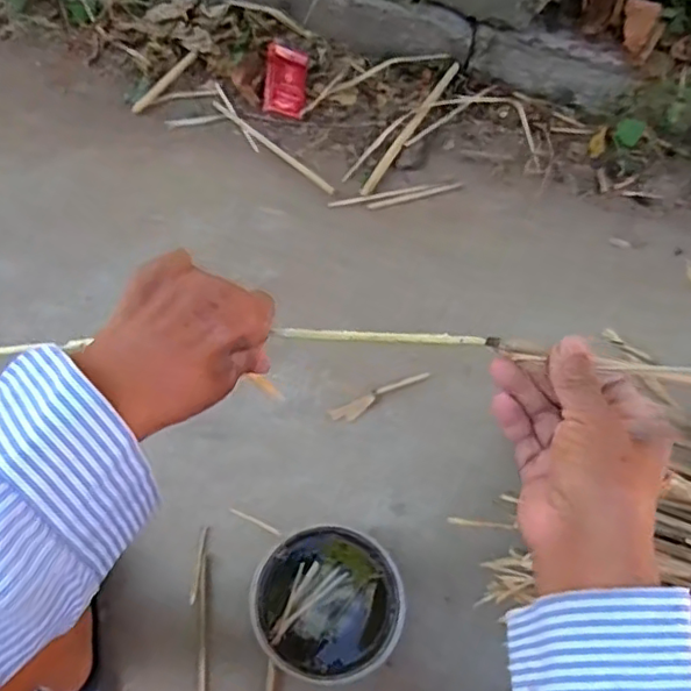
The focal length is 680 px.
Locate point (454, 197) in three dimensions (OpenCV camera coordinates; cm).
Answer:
(15.2, -20.7, 97.0)

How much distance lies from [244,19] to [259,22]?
0.025 metres

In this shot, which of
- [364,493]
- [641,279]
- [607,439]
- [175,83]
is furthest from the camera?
[175,83]

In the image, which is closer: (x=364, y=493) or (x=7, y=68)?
(x=364, y=493)

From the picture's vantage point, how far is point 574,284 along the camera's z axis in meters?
0.918

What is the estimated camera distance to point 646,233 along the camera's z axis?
3.191 feet

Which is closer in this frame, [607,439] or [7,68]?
[607,439]

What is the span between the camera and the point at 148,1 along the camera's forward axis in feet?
3.410

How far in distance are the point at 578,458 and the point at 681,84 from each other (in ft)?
2.482

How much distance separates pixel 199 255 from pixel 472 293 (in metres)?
0.370

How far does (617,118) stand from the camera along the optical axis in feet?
3.186

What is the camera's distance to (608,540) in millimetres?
318

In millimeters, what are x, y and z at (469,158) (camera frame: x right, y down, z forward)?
(177, -267, 999)

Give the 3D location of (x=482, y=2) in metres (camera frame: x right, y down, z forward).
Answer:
(0.180, -0.452, 0.933)

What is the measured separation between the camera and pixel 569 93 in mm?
996

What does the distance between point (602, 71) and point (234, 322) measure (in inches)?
31.68

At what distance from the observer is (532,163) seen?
976 mm

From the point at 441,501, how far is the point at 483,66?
635mm

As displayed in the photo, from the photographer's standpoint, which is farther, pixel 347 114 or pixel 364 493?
pixel 347 114

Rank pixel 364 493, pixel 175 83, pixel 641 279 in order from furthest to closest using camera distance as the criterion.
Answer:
pixel 175 83 → pixel 641 279 → pixel 364 493

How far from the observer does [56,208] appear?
924mm

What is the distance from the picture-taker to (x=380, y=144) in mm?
1000

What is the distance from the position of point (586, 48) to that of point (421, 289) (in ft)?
1.307
